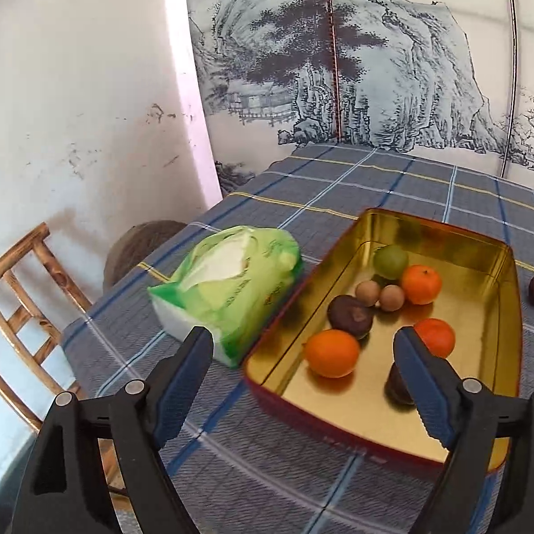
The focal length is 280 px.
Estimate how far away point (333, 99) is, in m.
0.678
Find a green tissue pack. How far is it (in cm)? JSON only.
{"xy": [230, 284], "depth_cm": 21.0}
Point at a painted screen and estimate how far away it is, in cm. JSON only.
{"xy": [395, 65], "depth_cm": 55.3}
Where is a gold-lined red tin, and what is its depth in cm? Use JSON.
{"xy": [511, 324], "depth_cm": 17.8}
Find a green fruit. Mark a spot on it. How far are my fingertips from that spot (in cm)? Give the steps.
Where the fingertips would meet: at (303, 328), depth ≈ 13.1 cm
Green fruit: at (391, 260), depth ≈ 26.2 cm
Ahead = object depth − fingertip depth = 26.2 − 13.1 = 13.1 cm
Right of the fingertips ≈ 8.6 cm
Down from the fingertips ≈ -3.1 cm
Total distance = √(ahead² + right² + down²) = √(13.1² + 8.6² + (-3.1)²) = 16.0 cm
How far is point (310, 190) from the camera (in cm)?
46.7
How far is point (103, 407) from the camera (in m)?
0.059
